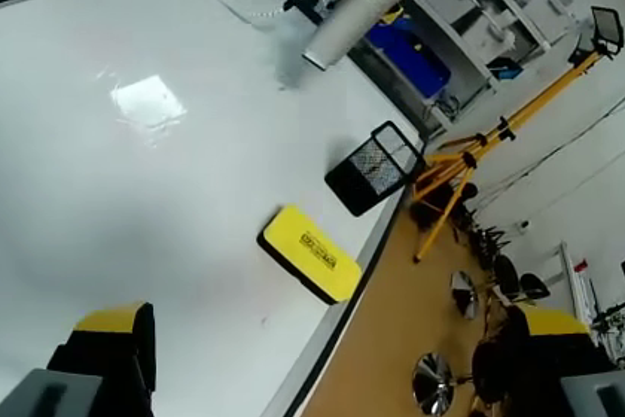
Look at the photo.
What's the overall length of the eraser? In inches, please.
approximately 4.4 inches
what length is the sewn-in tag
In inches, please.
I can't spot any sewn-in tag.
